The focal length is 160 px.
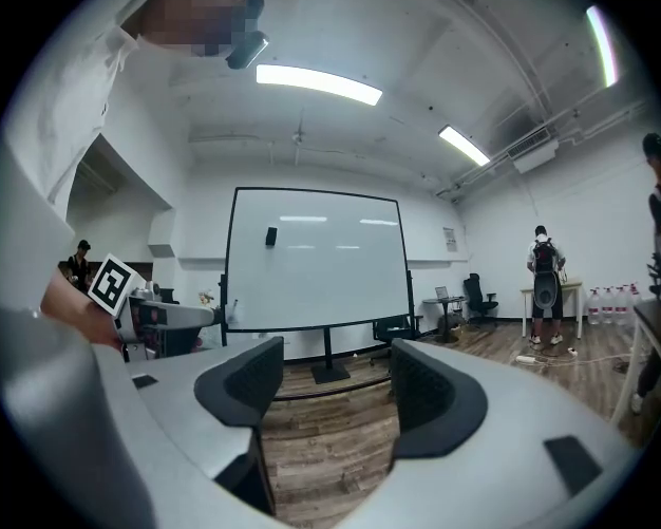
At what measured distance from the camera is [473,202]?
119.79 inches

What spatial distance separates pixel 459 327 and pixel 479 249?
201.3 centimetres

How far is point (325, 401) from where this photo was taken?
1276mm

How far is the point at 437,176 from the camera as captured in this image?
2731 mm

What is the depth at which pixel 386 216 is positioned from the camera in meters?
1.183

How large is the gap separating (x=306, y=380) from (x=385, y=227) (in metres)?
1.919

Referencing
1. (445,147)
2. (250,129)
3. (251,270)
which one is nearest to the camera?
(251,270)

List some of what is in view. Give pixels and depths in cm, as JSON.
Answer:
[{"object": "whiteboard", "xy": [317, 257], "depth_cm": 100.8}]

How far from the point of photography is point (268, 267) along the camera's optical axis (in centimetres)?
92.9

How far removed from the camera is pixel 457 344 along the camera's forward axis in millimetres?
2058

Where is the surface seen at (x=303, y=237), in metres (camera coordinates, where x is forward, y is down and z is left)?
(1.006, -0.176, 0.173)

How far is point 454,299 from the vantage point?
2338mm

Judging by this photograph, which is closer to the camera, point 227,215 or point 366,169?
point 227,215

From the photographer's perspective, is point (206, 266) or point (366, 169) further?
point (366, 169)

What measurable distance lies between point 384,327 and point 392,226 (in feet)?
5.221

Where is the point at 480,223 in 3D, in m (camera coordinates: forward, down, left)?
(2.923, -0.988, -3.646)

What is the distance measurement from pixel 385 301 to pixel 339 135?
2548 mm

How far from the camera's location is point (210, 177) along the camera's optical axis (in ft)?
6.737
